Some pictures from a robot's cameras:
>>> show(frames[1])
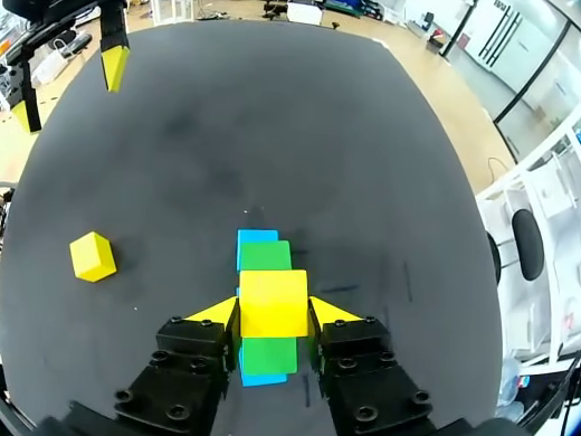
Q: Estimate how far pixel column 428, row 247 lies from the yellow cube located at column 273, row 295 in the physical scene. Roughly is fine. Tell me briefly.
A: It comes to 199mm.
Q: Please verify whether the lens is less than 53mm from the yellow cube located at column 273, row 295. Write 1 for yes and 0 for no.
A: 0
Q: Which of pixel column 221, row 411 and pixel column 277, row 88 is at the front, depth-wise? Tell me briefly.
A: Pixel column 221, row 411 is nearer the lens.
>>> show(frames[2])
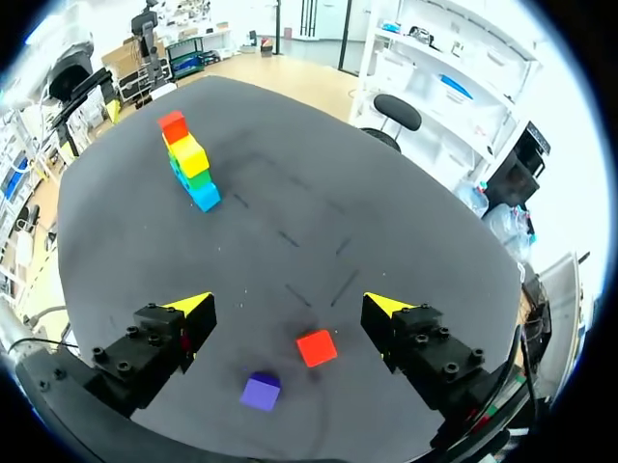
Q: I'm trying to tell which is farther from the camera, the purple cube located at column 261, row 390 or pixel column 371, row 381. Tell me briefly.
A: Pixel column 371, row 381 is farther.
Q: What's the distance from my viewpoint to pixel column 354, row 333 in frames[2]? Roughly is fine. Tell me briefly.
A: 196mm or so.
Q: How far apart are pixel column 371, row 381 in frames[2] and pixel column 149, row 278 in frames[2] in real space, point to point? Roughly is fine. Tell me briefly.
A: Somewhere around 299mm.
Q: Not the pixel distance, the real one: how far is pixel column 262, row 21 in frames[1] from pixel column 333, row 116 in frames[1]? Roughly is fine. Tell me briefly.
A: It comes to 330mm.
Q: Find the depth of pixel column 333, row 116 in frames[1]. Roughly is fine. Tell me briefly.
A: That's 275mm.
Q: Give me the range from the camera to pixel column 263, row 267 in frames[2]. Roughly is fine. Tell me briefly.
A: I'd estimate 232mm.
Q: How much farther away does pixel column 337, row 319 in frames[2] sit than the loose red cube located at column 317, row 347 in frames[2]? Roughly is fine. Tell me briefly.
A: Around 42mm, I think.
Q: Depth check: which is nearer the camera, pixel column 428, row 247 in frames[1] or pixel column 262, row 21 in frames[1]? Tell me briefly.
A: It's pixel column 428, row 247 in frames[1].
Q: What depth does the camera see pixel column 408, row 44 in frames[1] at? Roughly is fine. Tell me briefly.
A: It's about 2455mm away.
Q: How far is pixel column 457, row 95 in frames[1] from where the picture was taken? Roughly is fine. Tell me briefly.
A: Close to 2079mm.
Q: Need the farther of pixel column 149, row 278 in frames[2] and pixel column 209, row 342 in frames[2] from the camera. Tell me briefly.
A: I'd go with pixel column 149, row 278 in frames[2].
